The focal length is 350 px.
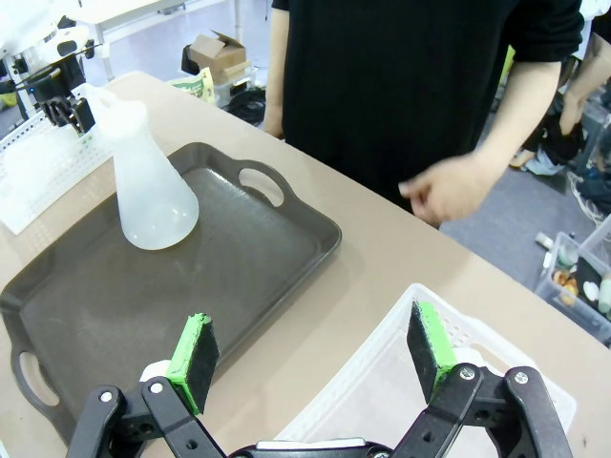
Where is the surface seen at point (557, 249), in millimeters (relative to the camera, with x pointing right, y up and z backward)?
(1121, -60, -1264)

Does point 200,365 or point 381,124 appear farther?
point 381,124

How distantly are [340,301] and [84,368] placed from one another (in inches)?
11.89

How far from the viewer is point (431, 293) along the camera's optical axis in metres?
0.304

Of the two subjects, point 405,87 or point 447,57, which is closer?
point 447,57

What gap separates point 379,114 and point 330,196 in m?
0.139

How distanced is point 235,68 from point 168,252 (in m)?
1.853

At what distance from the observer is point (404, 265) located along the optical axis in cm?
40.9

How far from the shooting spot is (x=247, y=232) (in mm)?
431

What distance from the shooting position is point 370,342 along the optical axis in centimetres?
27.3

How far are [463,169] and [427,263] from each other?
131 millimetres

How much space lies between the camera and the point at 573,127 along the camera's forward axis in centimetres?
159.9

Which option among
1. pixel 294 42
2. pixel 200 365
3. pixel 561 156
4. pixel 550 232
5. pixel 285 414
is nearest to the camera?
pixel 200 365

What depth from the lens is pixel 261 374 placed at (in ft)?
1.071

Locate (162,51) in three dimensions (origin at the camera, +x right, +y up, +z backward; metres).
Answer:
(-1.358, 1.754, -2.765)

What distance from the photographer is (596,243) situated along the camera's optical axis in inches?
48.60

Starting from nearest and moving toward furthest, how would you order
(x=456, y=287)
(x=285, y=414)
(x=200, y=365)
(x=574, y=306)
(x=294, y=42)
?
(x=200, y=365) < (x=285, y=414) < (x=456, y=287) < (x=294, y=42) < (x=574, y=306)

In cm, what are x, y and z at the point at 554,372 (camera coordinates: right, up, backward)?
(29.7, -16.4, -31.6)

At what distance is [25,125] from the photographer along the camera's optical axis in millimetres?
484

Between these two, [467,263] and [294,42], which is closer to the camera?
[467,263]

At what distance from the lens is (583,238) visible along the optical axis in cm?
152.9

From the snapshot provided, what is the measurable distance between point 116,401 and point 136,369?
0.286m

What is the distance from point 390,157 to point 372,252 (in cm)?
17.2
